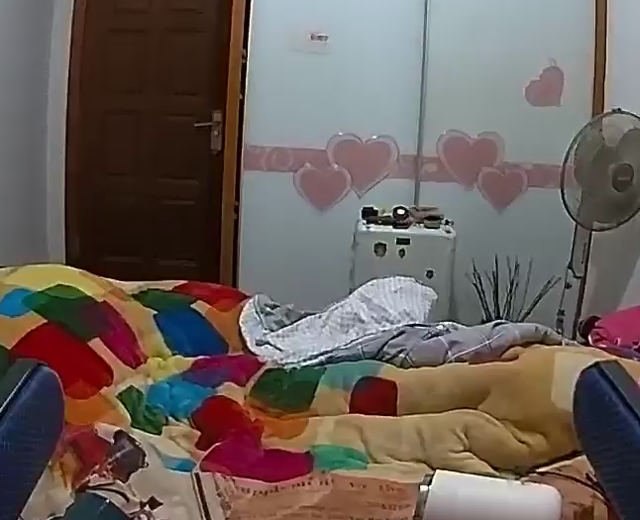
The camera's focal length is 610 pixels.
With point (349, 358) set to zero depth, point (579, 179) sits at 2.5 ft.
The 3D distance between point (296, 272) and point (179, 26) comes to 4.5 ft.
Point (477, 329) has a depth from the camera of 3.7 ft.
